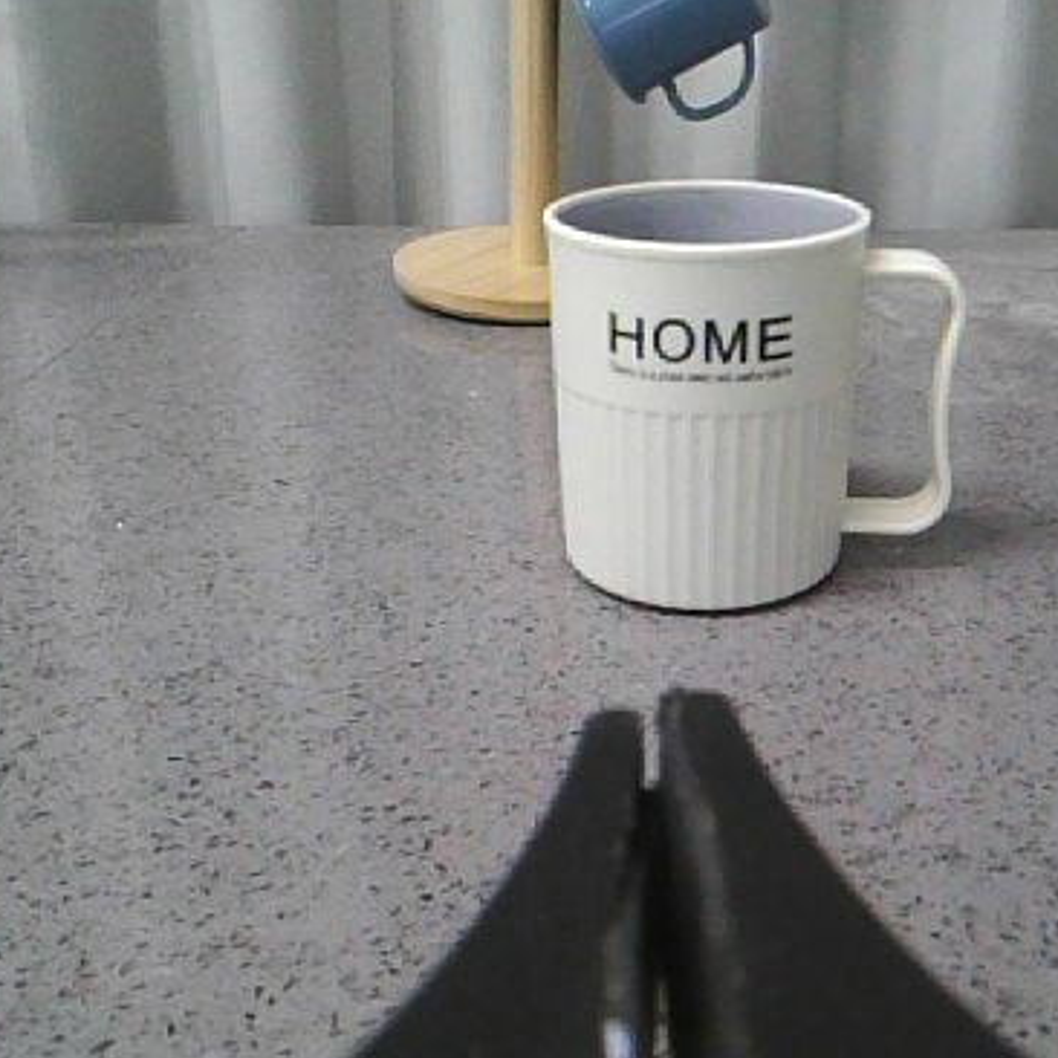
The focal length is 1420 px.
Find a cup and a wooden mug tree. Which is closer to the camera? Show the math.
Cup: pixel (700, 296), depth: about 32.8 cm
Wooden mug tree: pixel (475, 270), depth: about 63.1 cm
Compare the depths: 32.8 < 63.1
Answer: cup
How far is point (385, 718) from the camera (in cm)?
31.4
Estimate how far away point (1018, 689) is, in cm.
32.7
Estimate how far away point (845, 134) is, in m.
0.79
